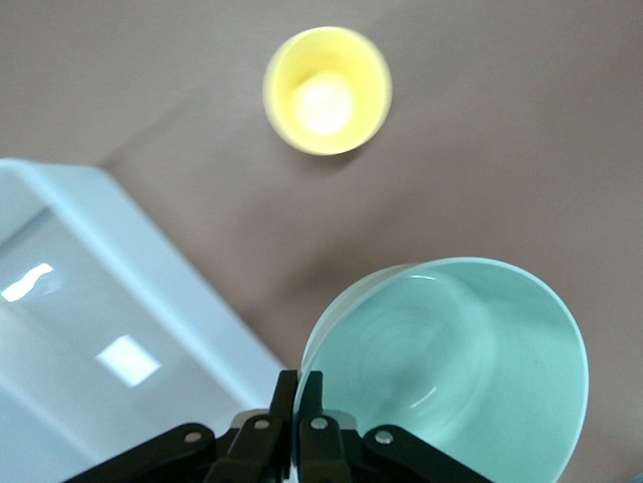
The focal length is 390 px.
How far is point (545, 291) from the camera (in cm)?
15.7
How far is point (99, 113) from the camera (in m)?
0.312
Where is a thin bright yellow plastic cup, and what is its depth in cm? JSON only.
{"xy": [327, 81], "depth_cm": 31.3}
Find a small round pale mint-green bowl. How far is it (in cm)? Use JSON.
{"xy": [458, 351], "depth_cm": 19.6}
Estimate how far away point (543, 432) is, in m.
0.176
